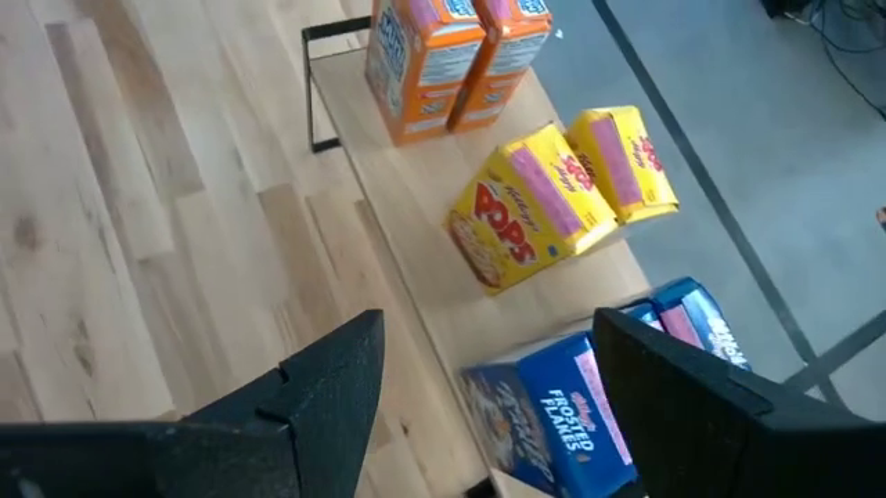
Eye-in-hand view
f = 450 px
> Horizontal and vertical move so the jaws point at the orange cardboard box at (x=425, y=39)?
(A) right: 3 cm, down: 8 cm
(B) right: 3 cm, up: 8 cm
(C) left: 3 cm, up: 8 cm
(D) left: 3 cm, down: 8 cm
C
> Before grasping the yellow cereal box at (x=530, y=216), does the gripper need to go left?
(A) No
(B) Yes
A
> Quick one: depth of the blue cereal box at (x=548, y=430)?
(A) 11 cm
(B) 21 cm
B
> Tell me whether the blue cereal box at (x=548, y=430) is above or below the gripper axis in the wrist view, and how far.
(A) up: 10 cm
(B) down: 10 cm
B
> At what distance from the camera does the yellow cereal box at (x=530, y=216) appear?
(A) 60 cm
(B) 39 cm
(C) 17 cm
(D) 26 cm
D
